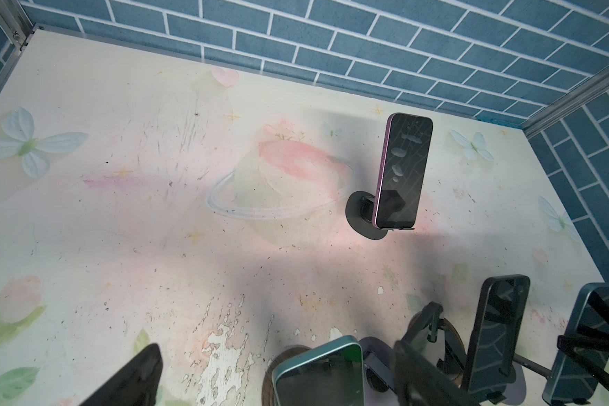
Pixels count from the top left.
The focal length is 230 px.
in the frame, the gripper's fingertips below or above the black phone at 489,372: above
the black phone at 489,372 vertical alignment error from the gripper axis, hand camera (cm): 18.5 down
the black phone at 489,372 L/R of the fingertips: right
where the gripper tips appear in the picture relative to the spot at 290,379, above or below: above
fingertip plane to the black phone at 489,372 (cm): 10.4
